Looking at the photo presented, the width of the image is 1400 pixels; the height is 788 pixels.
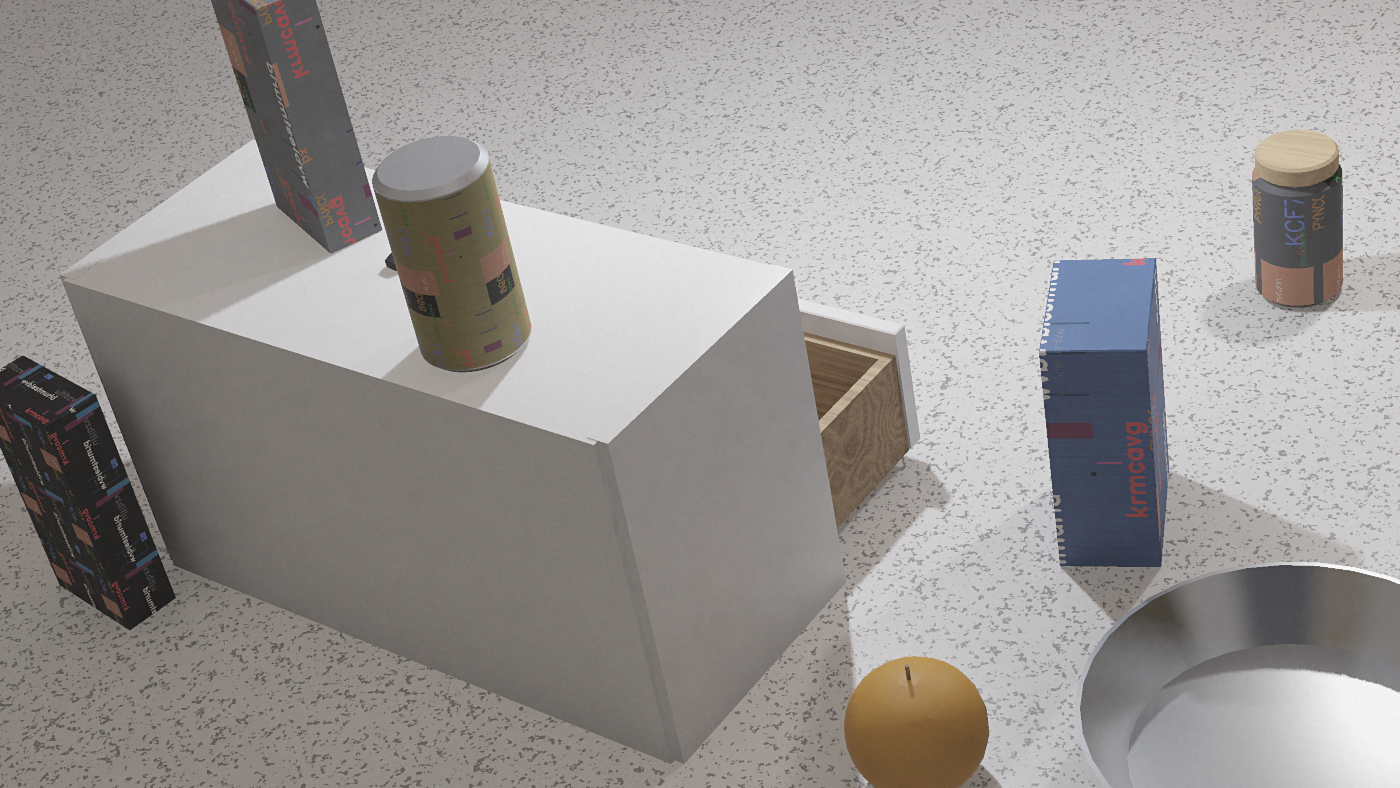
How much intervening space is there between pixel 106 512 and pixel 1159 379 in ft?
2.269

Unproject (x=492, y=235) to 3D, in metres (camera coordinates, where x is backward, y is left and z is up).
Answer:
(-1.268, 0.115, 0.088)

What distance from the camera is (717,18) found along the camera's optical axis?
216.8 cm

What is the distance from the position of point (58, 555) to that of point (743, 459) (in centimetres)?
53.1

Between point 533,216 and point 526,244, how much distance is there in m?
0.033

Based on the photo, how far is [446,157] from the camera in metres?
1.262

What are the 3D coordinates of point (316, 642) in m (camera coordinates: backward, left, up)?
(-1.516, 0.254, -0.165)

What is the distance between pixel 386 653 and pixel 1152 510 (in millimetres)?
501

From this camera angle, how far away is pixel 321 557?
1479 millimetres

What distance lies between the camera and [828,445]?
1465 mm

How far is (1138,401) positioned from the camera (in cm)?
136.4

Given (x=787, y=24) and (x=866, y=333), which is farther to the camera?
(x=787, y=24)

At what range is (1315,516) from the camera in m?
1.452

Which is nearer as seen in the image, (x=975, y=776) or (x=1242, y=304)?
(x=975, y=776)

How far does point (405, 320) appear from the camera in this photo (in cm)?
136.4

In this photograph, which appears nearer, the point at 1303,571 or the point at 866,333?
the point at 1303,571

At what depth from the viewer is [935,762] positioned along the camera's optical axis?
4.156 feet
